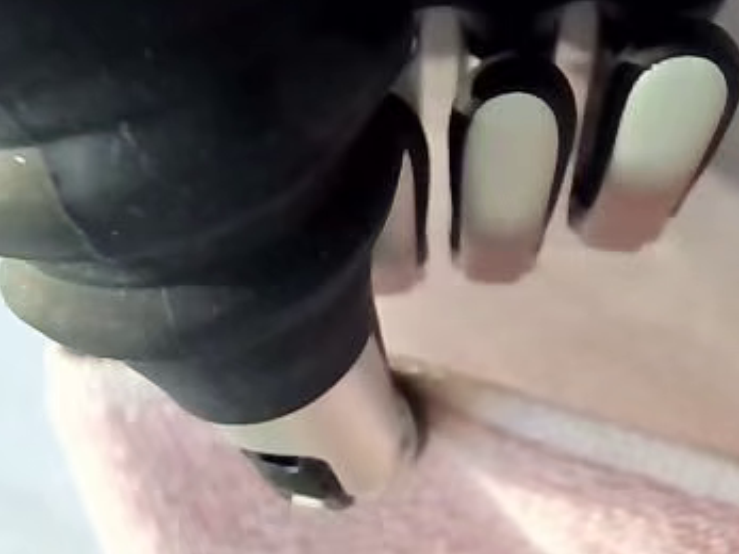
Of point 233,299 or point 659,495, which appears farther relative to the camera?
point 659,495

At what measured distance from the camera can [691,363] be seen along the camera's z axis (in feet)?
0.474

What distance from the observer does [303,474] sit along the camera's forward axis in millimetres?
92

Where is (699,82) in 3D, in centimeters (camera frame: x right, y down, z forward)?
(3.9, -2.3, 7.2)

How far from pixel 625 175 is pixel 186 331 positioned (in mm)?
57

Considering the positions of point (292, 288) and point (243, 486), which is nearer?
point (292, 288)

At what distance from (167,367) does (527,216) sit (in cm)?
4.9

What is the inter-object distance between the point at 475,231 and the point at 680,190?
29 mm

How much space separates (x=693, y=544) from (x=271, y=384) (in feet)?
0.265

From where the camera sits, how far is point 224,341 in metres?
0.071

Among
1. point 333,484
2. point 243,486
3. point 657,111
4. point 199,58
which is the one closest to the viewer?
point 199,58

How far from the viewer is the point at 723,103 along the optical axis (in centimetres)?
7.6

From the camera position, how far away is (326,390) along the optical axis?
0.273 ft

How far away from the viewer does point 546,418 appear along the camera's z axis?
0.110 metres

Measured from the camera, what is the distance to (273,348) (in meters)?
0.073

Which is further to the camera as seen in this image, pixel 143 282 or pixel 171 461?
pixel 171 461

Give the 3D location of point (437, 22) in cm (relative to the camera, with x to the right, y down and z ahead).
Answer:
(0.9, -3.1, 7.8)

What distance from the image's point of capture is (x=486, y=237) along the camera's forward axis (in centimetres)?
9.2

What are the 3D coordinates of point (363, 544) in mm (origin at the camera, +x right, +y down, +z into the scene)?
(-1, 48, 118)

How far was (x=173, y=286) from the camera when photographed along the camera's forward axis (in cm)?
6.8

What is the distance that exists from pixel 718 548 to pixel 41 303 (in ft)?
0.359

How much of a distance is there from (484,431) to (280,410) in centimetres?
4.3

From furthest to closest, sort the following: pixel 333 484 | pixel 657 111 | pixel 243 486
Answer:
pixel 243 486 > pixel 333 484 > pixel 657 111
